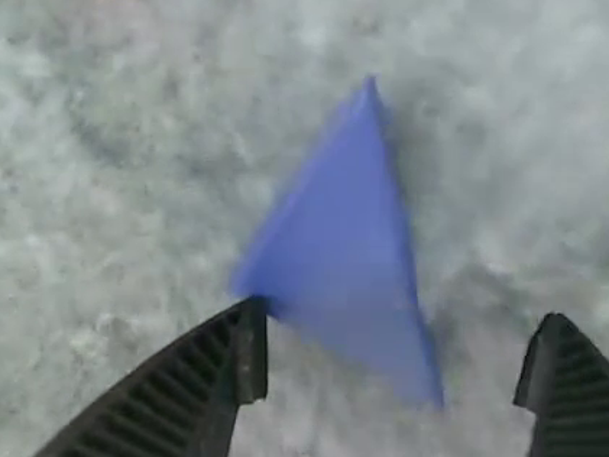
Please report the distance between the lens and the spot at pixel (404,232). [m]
about 0.117 meters

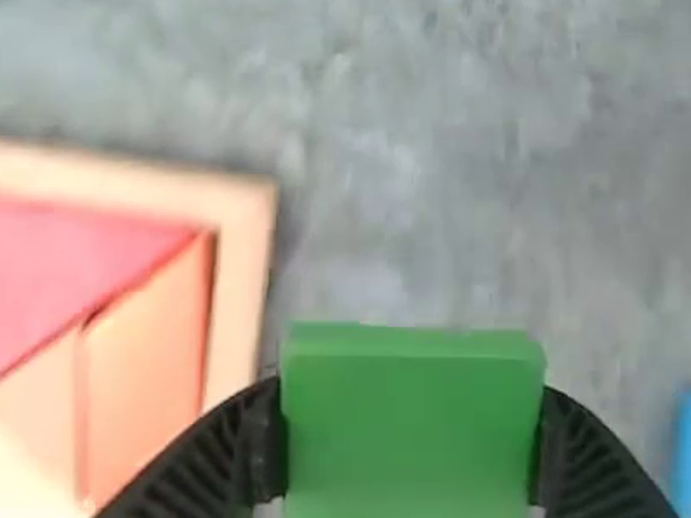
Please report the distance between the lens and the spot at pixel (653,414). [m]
about 0.167 meters

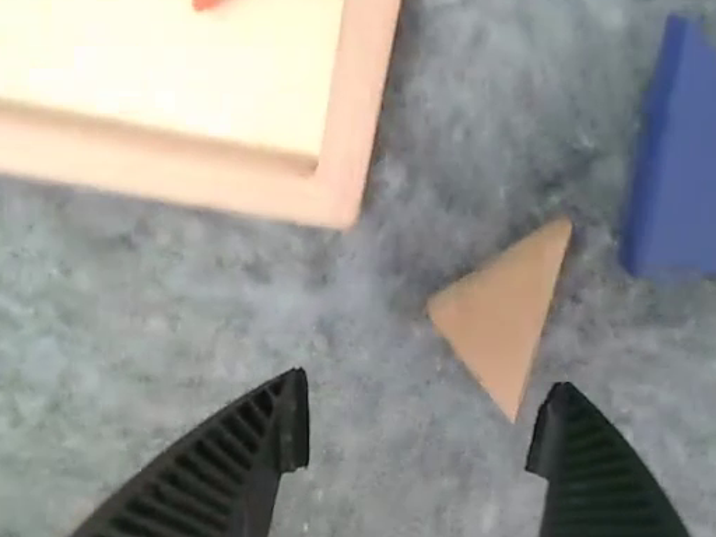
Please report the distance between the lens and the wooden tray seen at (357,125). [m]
about 0.122 meters

